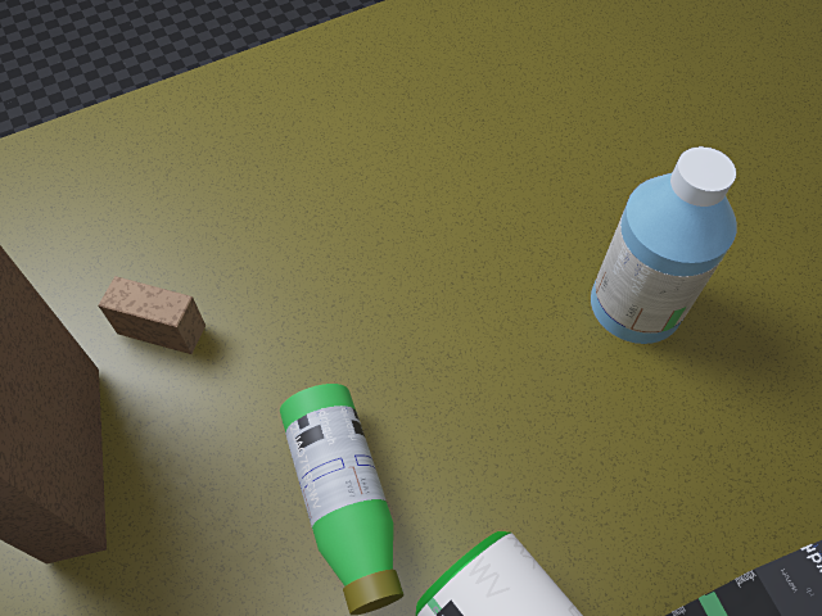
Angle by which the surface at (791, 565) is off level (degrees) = 0
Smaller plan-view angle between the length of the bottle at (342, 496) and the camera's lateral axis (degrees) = 71
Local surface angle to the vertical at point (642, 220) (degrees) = 33
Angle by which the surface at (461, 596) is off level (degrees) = 23
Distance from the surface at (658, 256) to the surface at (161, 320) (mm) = 297
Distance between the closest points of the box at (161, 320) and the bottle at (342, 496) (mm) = 81
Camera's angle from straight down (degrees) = 30
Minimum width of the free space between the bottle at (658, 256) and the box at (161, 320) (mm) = 261
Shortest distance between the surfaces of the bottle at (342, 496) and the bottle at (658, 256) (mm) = 175
